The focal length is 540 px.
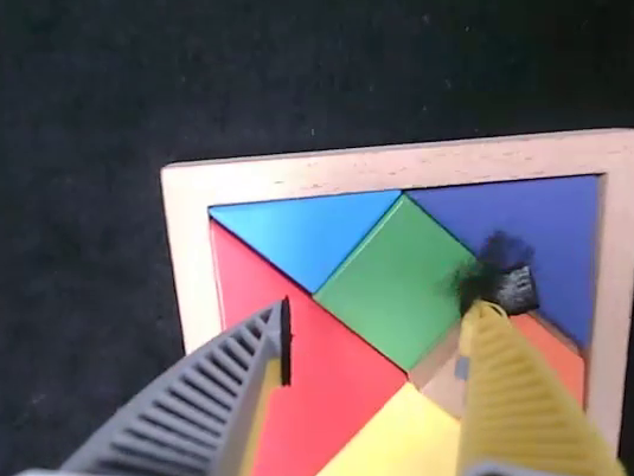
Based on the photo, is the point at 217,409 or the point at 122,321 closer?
the point at 217,409

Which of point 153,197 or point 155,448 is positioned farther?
point 153,197

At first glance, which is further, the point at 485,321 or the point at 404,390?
the point at 404,390

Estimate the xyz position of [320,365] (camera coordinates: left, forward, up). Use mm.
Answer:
(-1, 141, -33)

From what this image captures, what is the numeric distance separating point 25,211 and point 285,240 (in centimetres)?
6.5

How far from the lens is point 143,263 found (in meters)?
0.139

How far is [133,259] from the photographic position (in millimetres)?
139

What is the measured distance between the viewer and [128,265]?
0.139 meters

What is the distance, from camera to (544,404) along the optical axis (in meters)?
0.092

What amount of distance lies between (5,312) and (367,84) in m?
0.110

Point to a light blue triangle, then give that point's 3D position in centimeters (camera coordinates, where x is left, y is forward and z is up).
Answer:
(305, 233), at (0.3, 13.1, 0.1)

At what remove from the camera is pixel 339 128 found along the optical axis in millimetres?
131

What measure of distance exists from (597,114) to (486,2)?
0.127 feet

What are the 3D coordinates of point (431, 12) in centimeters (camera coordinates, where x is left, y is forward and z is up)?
(-2.7, 12.5, 5.2)

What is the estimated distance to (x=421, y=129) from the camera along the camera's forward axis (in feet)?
0.433

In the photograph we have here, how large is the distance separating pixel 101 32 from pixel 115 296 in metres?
0.065

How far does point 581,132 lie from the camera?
0.435 feet

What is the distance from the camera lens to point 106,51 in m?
0.125
